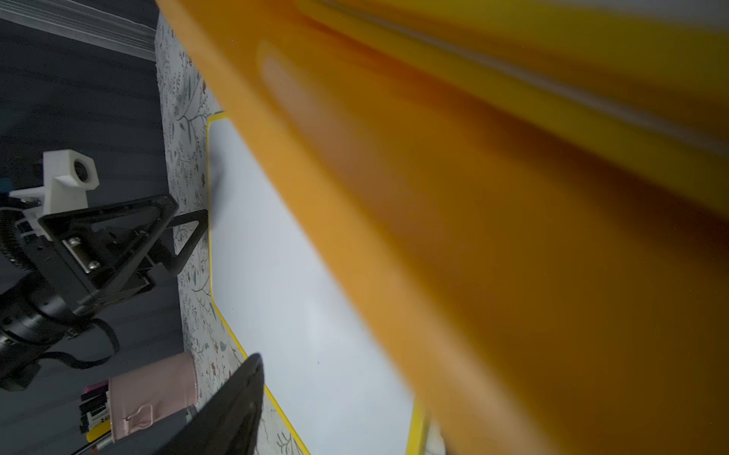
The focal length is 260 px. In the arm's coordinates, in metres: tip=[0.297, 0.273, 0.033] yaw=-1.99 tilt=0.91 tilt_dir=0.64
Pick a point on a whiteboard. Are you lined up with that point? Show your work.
Whiteboard: pixel (340, 392)
Going straight down, the gripper lands at: (396, 345)
Offset right in the picture ≈ -0.039 m
Offset up in the picture ≈ -0.041 m
Picture right, in the arm's axes = (cos(yaw), sin(yaw)) = (cos(-1.99), sin(-1.99)) = (-0.407, -0.913)
Picture up, in the arm's axes = (-sin(yaw), cos(yaw)) = (0.913, -0.407)
Move = offset right * picture right + offset up * picture up = -0.039 * (-0.407, -0.913) + (-0.041) * (0.913, -0.407) = (-0.022, 0.052) m
New position = tip + move = (0.297, 0.273) + (-0.022, 0.052) = (0.275, 0.325) m
Length of the move = sqrt((-0.022)^2 + 0.052^2) = 0.056 m
Lined up (within 0.02 m)? 0.056 >= 0.02, so no
